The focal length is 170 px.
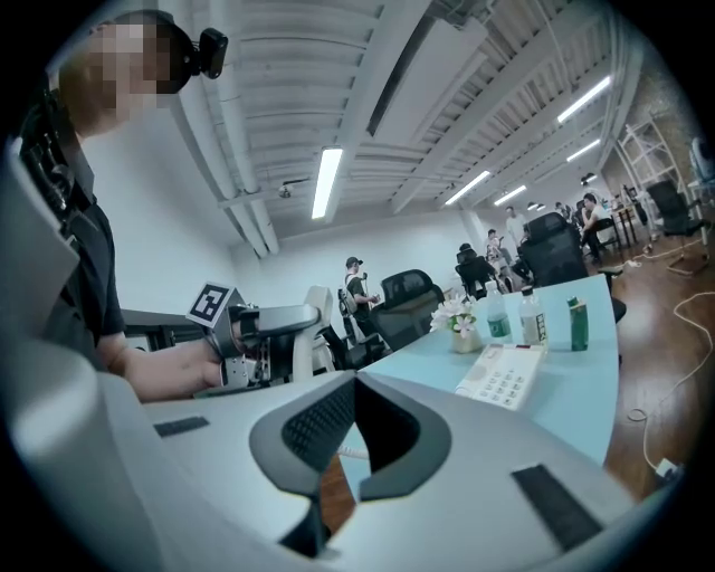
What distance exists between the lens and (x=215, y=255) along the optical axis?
204.1 centimetres

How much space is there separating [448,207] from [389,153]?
276.0 centimetres

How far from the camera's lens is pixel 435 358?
0.587 metres

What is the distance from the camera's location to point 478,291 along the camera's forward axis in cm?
238.4

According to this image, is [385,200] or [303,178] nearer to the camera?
[303,178]

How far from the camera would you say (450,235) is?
156.02 inches

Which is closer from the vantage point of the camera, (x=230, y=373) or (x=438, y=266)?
(x=230, y=373)

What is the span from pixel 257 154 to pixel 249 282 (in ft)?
6.700

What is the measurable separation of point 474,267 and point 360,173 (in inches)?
95.38

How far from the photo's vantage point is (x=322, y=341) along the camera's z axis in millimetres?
1924

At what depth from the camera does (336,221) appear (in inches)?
130.87

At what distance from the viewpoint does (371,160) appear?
2.343 meters

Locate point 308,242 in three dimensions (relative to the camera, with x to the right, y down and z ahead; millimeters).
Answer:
(-948, -810, 3123)

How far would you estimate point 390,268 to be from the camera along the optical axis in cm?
339.7

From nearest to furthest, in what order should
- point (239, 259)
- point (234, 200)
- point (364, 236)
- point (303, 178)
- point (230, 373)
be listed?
point (230, 373), point (234, 200), point (303, 178), point (239, 259), point (364, 236)

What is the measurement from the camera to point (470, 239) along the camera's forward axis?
13.869 feet

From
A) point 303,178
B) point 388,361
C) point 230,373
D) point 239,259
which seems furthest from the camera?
point 239,259

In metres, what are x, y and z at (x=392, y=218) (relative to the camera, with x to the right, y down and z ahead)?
(0.780, -1.515, 3.645)

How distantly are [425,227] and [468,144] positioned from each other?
80.21 inches

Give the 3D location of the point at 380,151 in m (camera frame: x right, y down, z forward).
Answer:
(0.342, -2.069, 2.203)

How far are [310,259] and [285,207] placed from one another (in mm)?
1067

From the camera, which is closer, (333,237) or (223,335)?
(223,335)

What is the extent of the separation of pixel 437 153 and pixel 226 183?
307.3 cm
